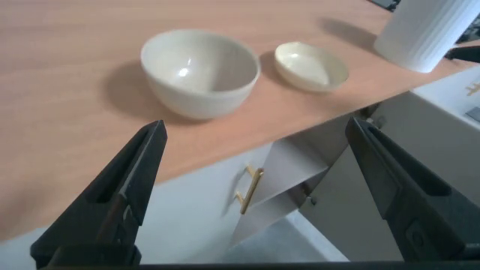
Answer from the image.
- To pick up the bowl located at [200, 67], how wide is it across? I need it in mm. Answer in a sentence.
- Measured across, the bowl located at [200, 67] comes to 134 mm.
